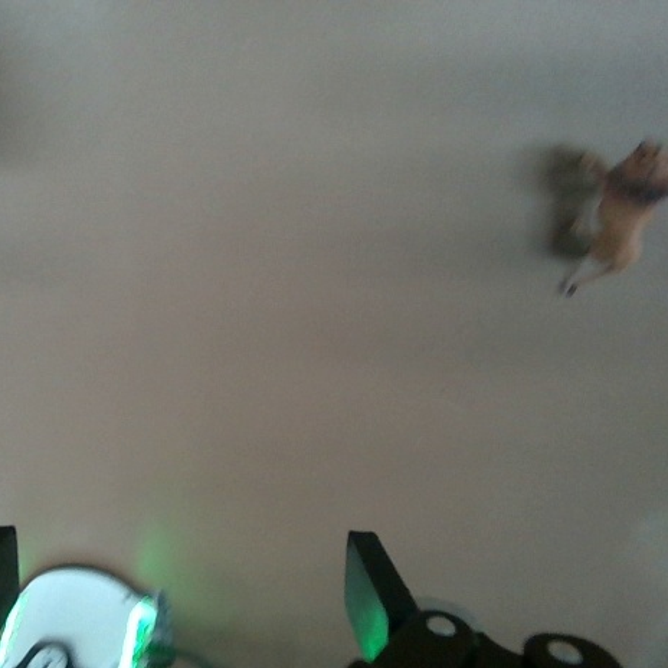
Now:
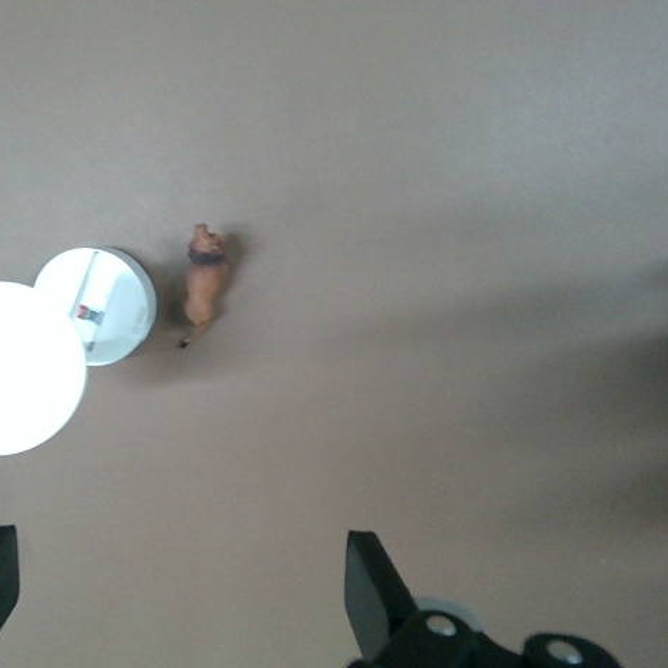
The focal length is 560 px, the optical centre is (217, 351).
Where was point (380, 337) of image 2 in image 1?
[213, 153]
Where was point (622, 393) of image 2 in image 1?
[485, 274]
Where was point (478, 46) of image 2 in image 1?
out of view
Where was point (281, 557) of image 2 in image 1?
[73, 403]
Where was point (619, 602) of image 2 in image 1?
[421, 485]
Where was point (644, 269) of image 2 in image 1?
[556, 119]
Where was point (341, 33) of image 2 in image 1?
out of view
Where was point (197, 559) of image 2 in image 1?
out of view
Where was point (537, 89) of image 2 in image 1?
out of view
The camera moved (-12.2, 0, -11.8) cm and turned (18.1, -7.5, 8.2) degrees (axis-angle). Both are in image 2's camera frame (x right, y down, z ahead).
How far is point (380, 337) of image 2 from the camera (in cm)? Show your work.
In image 1: (213, 153)
Lens distortion: small
With the camera's turn undone = (213, 153) rotated by (-18.1, 7.5, -8.2) degrees = (271, 334)
Shift in x = 271 - 380 = -109 px
Pixels from centre = 271 - 217 = 54 px
Depth = (focal length * move right - pixels from centre * move ahead) / shift = (560 * (-12.2) - 54 * (-11.8)) / (-109) = (-6832 - (-637.2)) / (-109) = -6194.8 / (-109) = 56.8 cm
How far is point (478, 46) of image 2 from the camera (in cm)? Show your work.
In image 1: out of view, so can't triangulate
Estimated depth ~ 49.2 cm
